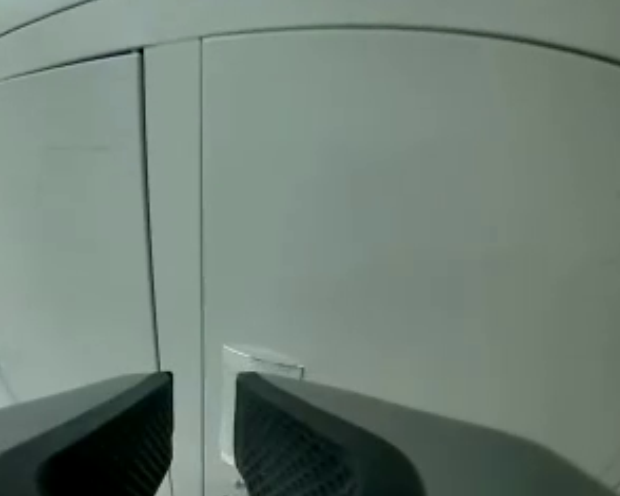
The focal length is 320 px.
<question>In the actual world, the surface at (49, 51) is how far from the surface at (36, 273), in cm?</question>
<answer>about 14.8 centimetres</answer>
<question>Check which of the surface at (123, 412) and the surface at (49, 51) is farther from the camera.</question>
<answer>the surface at (49, 51)</answer>
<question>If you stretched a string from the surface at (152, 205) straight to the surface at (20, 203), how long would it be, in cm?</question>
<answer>about 11.1 centimetres</answer>
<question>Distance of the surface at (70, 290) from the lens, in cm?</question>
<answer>about 16.4 centimetres</answer>
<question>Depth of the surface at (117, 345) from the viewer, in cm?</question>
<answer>about 17.3 centimetres</answer>
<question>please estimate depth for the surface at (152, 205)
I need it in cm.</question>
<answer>about 13.5 centimetres</answer>
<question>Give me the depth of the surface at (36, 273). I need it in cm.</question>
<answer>about 16.5 centimetres</answer>
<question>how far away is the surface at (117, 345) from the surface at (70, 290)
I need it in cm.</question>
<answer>about 4.7 centimetres</answer>
